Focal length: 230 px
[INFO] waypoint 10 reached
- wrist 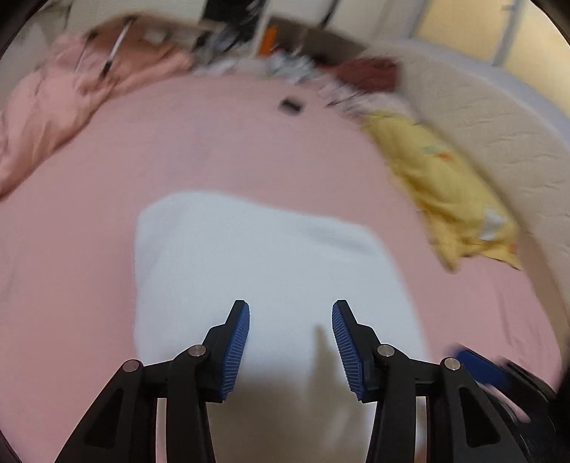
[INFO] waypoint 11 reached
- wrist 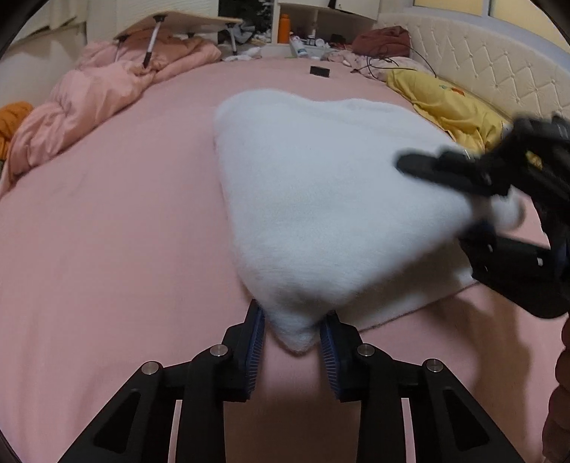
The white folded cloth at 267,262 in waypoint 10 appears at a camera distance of 16.7 cm.
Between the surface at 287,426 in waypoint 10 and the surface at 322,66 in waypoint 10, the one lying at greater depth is the surface at 322,66 in waypoint 10.
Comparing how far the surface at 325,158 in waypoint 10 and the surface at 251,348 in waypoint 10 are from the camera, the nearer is the surface at 251,348 in waypoint 10.
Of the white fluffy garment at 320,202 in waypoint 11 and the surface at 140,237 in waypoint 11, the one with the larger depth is the surface at 140,237 in waypoint 11.
